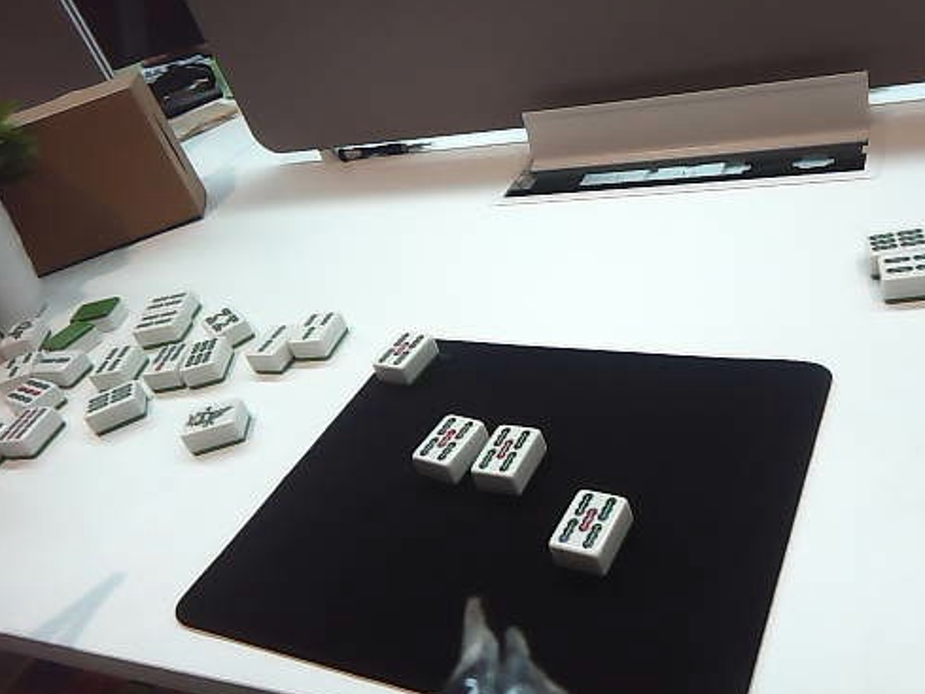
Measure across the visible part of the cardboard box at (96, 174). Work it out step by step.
Physical span ≈ 18.7 cm
Edges: (67, 96), (122, 245)
Span in the image = √((122 − 67)² + (245 − 96)²) = 159 px
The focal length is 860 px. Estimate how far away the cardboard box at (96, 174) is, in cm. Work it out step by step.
Distance from the camera = focal length × physical span ÷ span in the image = 860 × 18.7 ÷ 159 = 101.1 cm
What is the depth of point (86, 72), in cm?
112.1
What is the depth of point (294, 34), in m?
1.042
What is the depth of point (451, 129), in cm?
106.8
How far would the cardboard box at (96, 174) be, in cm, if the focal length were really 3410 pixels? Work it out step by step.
Distance from the camera = focal length × physical span ÷ span in the image = 3410 × 18.7 ÷ 159 = 401.1 cm
